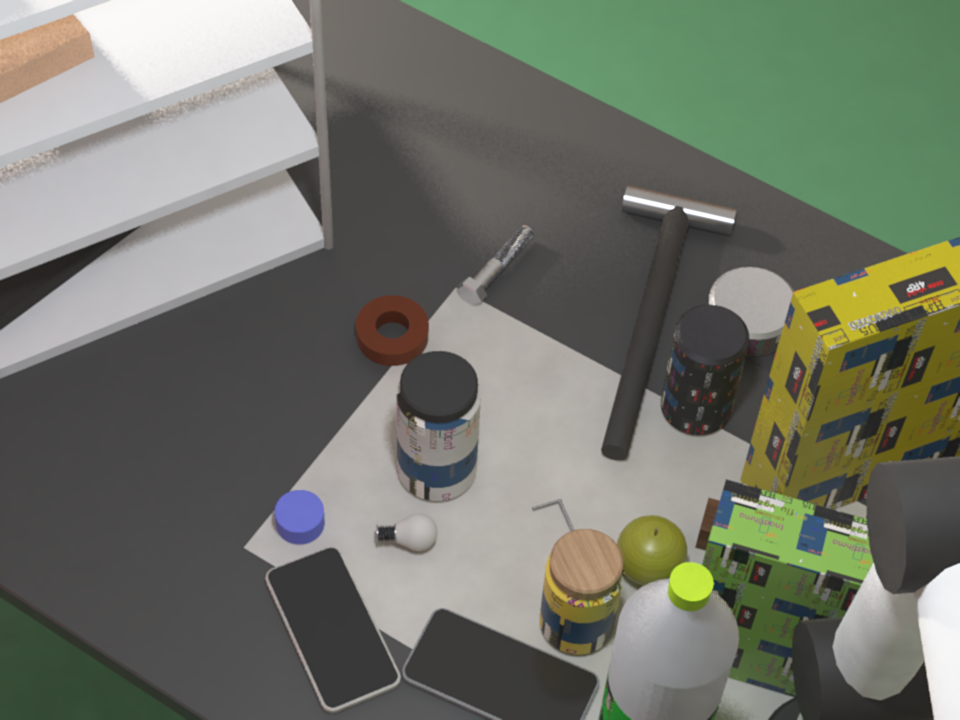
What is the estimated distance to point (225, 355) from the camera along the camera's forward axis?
178.1 cm

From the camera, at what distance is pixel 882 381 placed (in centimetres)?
153.6

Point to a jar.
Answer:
[438, 425]

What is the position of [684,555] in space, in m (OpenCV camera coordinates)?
(0.176, 0.168, 1.630)

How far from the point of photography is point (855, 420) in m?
1.575

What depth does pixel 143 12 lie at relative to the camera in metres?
1.633

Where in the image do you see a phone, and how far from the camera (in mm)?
(496, 672), 1597 mm

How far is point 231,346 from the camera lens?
178.7 cm

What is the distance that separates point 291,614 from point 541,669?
219 mm

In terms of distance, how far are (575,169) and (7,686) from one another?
3.522 feet

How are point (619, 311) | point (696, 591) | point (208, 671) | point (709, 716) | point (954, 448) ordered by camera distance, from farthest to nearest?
point (619, 311)
point (954, 448)
point (208, 671)
point (709, 716)
point (696, 591)

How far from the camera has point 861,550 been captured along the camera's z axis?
1441mm

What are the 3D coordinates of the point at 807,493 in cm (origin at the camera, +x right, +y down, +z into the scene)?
(28.6, 11.6, 165.4)

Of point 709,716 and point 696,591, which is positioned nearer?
point 696,591

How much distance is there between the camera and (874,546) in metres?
1.208

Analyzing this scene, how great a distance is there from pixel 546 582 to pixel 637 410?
0.801ft

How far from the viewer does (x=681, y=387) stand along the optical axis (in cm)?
169.3

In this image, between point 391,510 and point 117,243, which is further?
point 117,243

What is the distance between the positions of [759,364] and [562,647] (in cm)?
36.1
